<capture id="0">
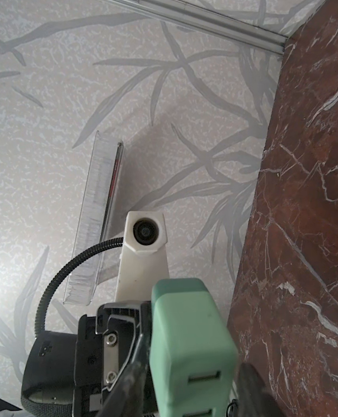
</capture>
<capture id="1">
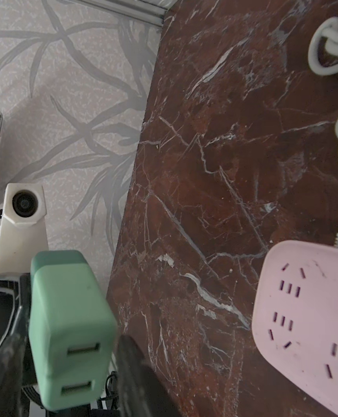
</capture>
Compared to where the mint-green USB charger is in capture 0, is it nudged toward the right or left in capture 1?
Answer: Left.
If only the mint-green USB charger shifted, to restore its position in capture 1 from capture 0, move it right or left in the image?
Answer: Left.
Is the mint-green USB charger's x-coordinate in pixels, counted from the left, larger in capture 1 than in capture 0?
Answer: No.
